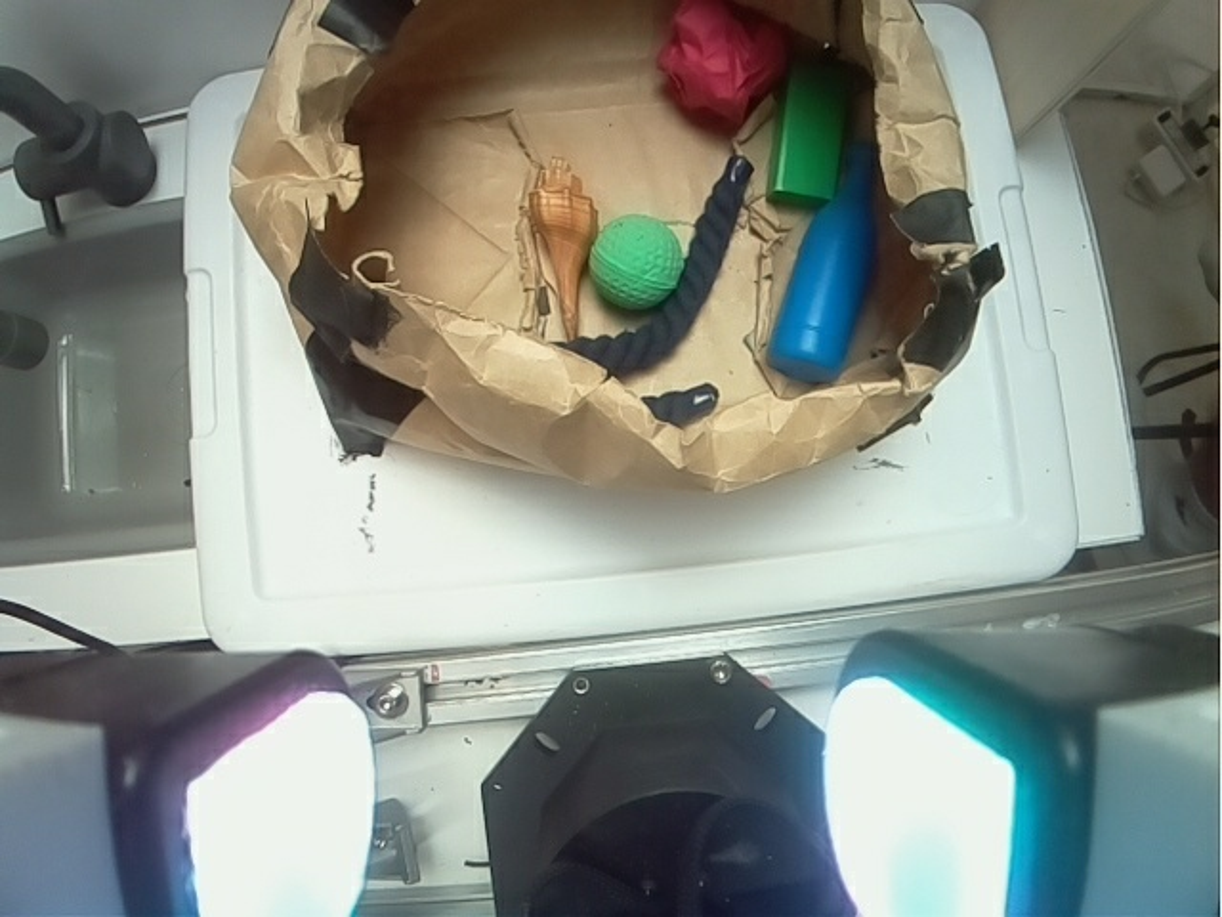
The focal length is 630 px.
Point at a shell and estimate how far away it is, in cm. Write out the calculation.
Pixel: (556, 224)
Edges: (542, 254), (595, 236)
Size in pixels = sqrt((595 - 542)^2 + (254 - 236)^2) = 56 px
Real size ≈ 2.4 cm
Distance = focal length * real size / size in pixels = 630 * 2.4 / 56 = 27.0 cm
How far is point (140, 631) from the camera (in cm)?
29.2
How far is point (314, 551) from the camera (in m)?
0.289
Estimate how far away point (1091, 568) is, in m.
0.283
